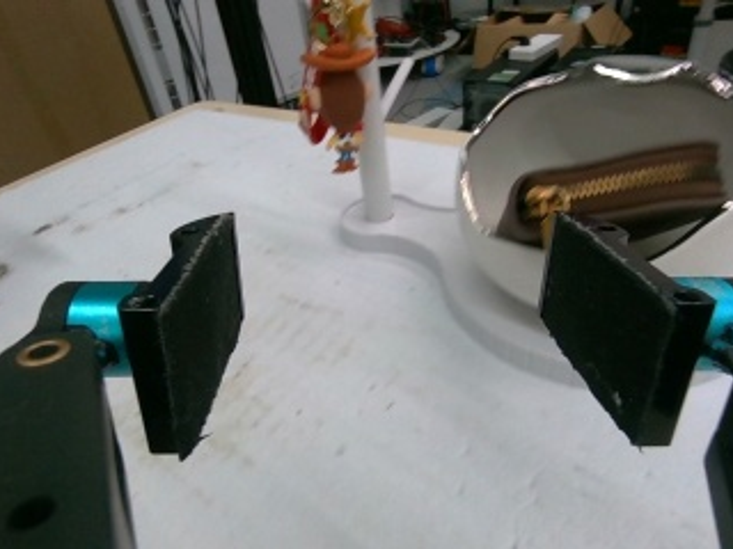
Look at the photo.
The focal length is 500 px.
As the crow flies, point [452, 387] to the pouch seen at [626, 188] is 4.7 in.
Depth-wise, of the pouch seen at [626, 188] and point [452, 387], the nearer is the pouch seen at [626, 188].
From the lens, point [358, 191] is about 16.3 in away.
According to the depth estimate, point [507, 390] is 9.4 in from the camera.
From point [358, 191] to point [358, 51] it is 6.1 in.
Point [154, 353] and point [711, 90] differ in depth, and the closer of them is point [154, 353].
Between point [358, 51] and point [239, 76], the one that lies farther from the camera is point [239, 76].
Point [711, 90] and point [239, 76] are 54.3 in apart.
